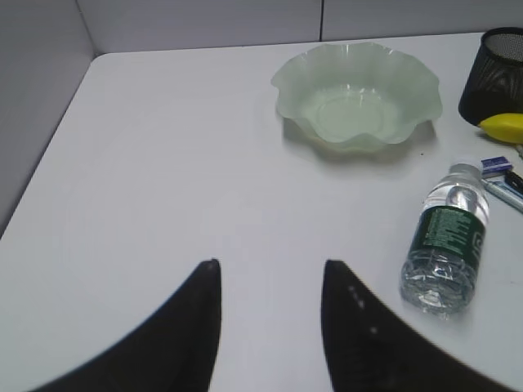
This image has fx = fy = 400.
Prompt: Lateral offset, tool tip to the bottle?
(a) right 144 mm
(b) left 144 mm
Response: a

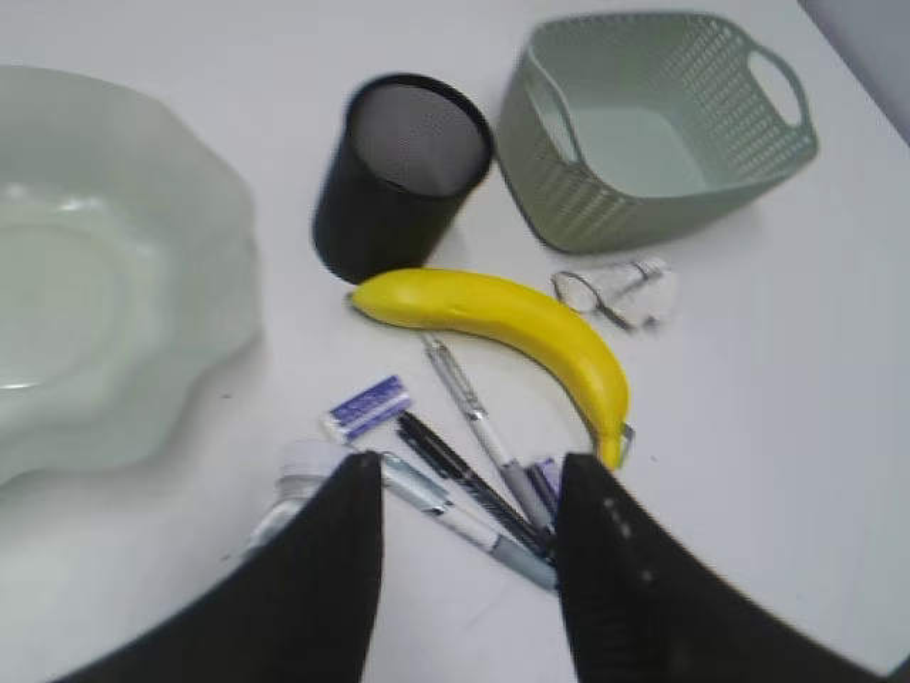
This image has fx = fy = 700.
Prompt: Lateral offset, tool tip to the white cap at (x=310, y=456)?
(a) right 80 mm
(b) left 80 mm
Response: b

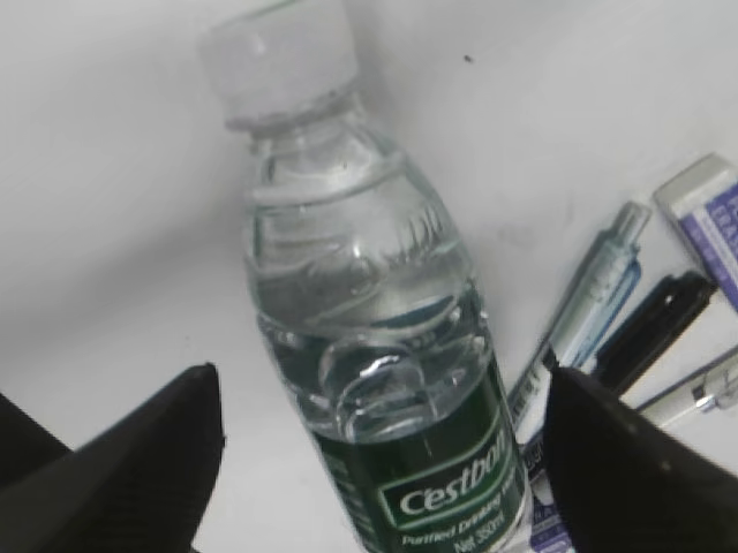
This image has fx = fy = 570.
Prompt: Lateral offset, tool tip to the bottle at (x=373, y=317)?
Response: left 2 mm

